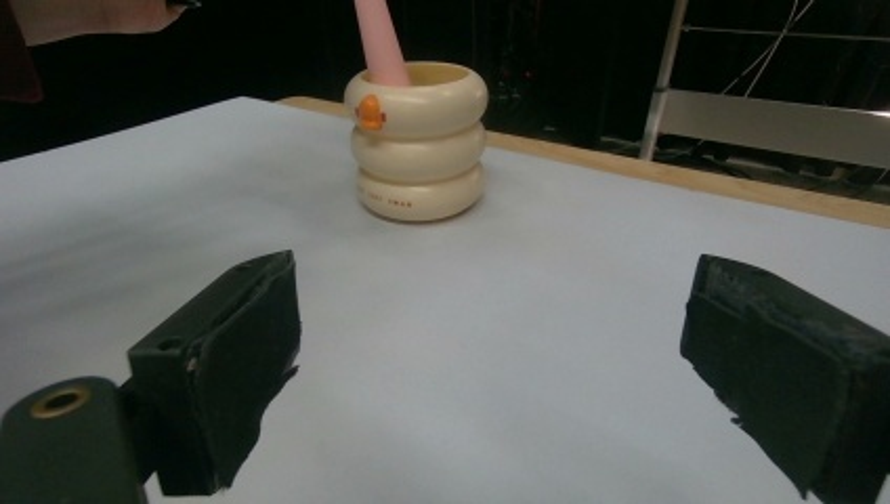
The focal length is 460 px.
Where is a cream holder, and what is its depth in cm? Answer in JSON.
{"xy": [418, 131], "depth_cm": 30.1}
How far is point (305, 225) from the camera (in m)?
0.345
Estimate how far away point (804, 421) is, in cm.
6.5
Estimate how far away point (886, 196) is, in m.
1.615
